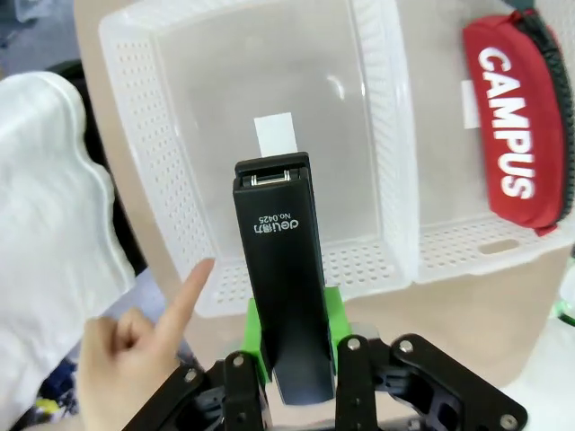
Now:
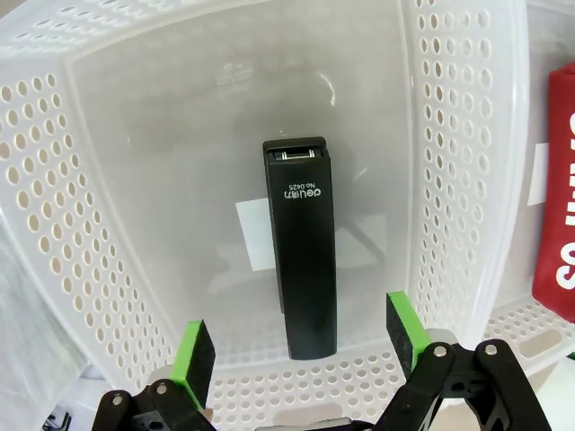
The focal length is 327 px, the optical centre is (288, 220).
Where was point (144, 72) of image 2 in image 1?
[201, 42]
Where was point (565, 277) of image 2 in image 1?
[509, 186]
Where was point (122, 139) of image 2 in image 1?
[187, 81]
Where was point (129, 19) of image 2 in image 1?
[194, 11]
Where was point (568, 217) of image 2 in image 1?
[496, 133]
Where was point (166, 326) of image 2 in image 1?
[203, 216]
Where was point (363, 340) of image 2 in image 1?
[348, 236]
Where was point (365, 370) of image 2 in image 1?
[348, 257]
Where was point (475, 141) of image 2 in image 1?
[382, 63]
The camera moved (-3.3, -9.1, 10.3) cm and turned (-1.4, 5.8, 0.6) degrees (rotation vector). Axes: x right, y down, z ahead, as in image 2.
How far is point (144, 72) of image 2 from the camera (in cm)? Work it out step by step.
Match in image 1: (201, 42)
Lens distortion: too large to triangulate
Estimated depth ~ 14.3 cm
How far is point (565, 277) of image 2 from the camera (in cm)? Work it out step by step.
Match in image 1: (509, 186)
Lens distortion: too large to triangulate
Estimated depth ~ 19.5 cm
